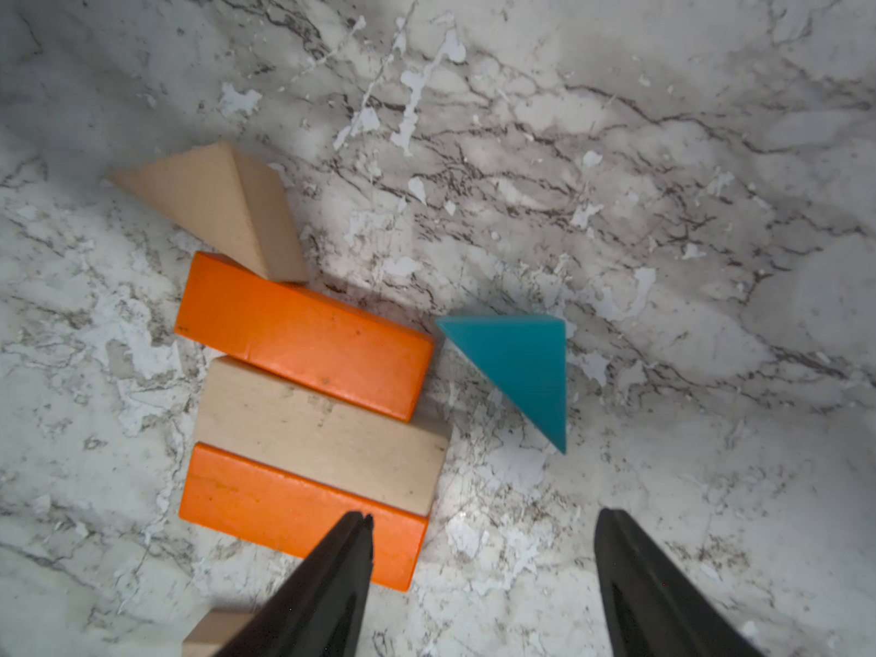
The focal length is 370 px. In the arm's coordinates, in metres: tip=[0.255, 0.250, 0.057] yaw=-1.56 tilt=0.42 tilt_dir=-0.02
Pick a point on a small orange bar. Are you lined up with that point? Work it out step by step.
Small orange bar: at (243, 498)
Spot straight below the gripper: (474, 458)
Offset right in the image ≈ -0.083 m
Offset up in the image ≈ -0.010 m
Image right, in the arm's axes = (cos(yaw), sin(yaw)) = (cos(-1.56), sin(-1.56)) = (0.011, -1.000)
Image up, in the arm's axes = (-sin(yaw), cos(yaw)) = (1.000, 0.011)
Move = offset right × image right + offset up × image up = -0.083 × (0.011, -1.000) + (-0.010) × (1.000, 0.011) = (-0.011, 0.083) m
New position = tip + move = (0.255, 0.250) + (-0.011, 0.083) = (0.244, 0.333) m
Distance to move = √((-0.011)² + 0.083²) = 0.084 m
Lined up (within 0.02 m)? 0.084 ≥ 0.02, so no
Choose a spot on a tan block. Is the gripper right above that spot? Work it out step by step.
Tan block: at (269, 420)
Spot straight below the gripper: (474, 458)
Offset right in the image ≈ -0.073 m
Offset up in the image ≈ 0.017 m
Image right, in the arm's axes = (cos(yaw), sin(yaw)) = (cos(-1.56), sin(-1.56)) = (0.011, -1.000)
Image up, in the arm's axes = (-sin(yaw), cos(yaw)) = (1.000, 0.011)
Move = offset right × image right + offset up × image up = -0.073 × (0.011, -1.000) + 0.017 × (1.000, 0.011) = (0.016, 0.073) m
New position = tip + move = (0.255, 0.250) + (0.016, 0.073) = (0.271, 0.323) m
Distance to move = √(0.016² + 0.073²) = 0.075 m
Lined up (within 0.02 m)? 0.075 ≥ 0.02, so no
